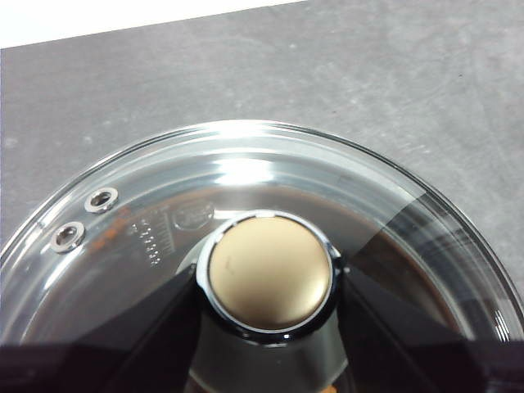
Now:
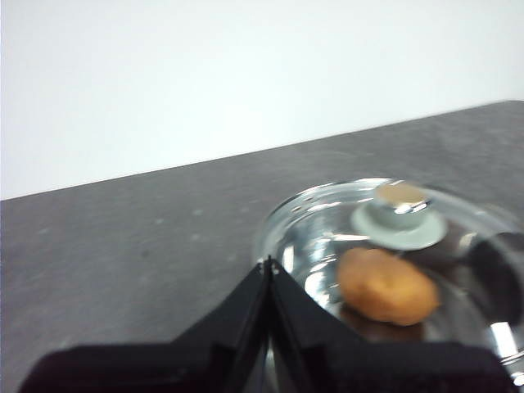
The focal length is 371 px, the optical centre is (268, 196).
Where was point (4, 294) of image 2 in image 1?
out of view
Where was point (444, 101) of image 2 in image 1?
out of view
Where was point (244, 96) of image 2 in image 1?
out of view
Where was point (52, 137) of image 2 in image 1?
out of view
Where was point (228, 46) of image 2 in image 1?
out of view
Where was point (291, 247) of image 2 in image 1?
hidden
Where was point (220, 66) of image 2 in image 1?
out of view
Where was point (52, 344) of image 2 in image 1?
out of view
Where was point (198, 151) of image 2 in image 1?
[32, 24]
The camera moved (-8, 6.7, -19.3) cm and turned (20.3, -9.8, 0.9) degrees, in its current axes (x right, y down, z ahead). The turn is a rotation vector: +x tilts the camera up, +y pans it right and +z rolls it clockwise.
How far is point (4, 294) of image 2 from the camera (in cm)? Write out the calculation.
Match in image 1: out of view, so can't triangulate
Estimated depth ≈ 49.6 cm
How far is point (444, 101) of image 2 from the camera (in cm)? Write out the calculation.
Match in image 1: out of view, so can't triangulate
Estimated depth ≈ 97.1 cm
